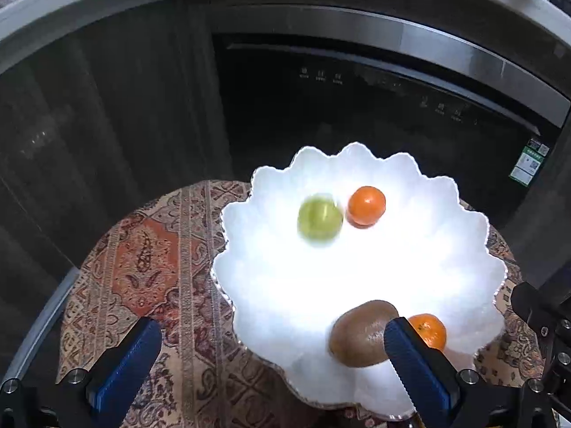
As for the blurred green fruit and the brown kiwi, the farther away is the blurred green fruit.
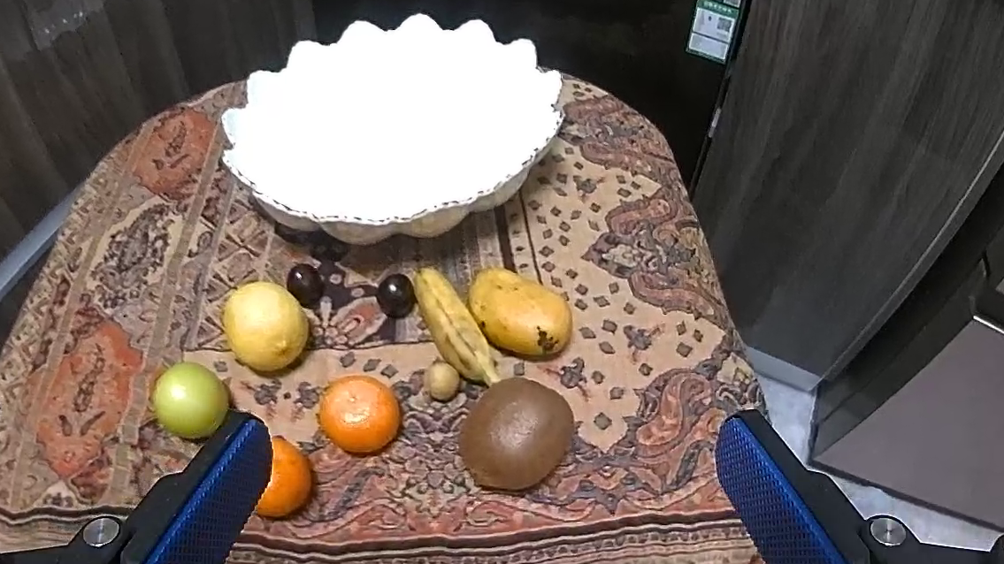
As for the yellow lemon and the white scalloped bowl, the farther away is the white scalloped bowl.
